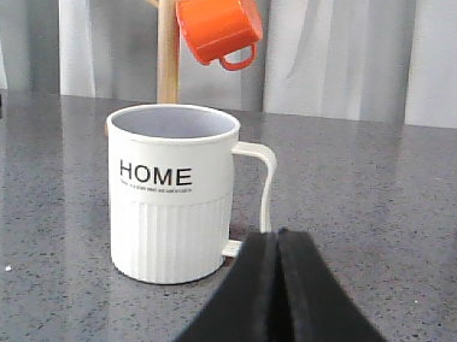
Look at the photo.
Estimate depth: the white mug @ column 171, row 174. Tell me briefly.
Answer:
It's 343 mm away.
